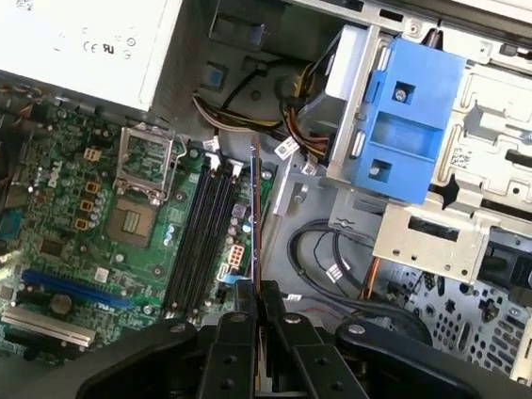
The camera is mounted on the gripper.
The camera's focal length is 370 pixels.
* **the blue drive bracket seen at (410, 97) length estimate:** 8 cm.
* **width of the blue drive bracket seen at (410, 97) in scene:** 4 cm.
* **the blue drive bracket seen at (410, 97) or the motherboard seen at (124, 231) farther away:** The motherboard.
